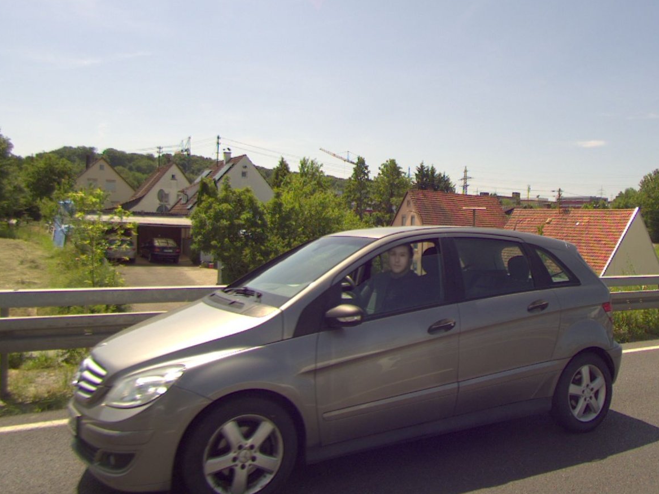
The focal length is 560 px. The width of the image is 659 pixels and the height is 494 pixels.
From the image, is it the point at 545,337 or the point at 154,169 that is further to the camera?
the point at 154,169

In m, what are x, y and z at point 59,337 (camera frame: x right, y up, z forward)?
(-2.47, -0.81, 5.52)

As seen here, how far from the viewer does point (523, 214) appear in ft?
182

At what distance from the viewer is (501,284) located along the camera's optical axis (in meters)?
4.65

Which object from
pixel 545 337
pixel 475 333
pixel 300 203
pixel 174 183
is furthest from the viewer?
pixel 174 183

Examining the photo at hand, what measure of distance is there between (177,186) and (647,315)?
202 ft

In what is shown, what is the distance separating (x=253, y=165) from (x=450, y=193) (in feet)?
103

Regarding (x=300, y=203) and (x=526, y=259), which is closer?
(x=526, y=259)

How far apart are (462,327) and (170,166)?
202ft

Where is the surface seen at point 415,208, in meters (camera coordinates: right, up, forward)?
(10.50, 4.47, 66.01)

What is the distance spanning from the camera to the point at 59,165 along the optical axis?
67437 millimetres

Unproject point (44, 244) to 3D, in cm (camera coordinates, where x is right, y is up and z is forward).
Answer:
(-1753, 16, 3723)

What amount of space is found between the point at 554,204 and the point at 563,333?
53.1 m

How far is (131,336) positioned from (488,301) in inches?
143

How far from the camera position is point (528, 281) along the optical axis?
457 centimetres

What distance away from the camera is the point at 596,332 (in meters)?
4.29

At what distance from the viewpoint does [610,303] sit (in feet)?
14.6

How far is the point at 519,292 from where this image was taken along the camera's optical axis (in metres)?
4.44

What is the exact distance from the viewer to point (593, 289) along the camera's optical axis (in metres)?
4.47

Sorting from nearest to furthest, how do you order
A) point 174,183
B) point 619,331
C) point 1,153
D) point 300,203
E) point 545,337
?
1. point 545,337
2. point 619,331
3. point 300,203
4. point 1,153
5. point 174,183

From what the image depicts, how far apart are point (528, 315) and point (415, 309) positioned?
88 centimetres

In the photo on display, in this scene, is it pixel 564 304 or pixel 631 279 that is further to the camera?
pixel 631 279

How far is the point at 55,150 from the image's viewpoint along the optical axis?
68.0 m
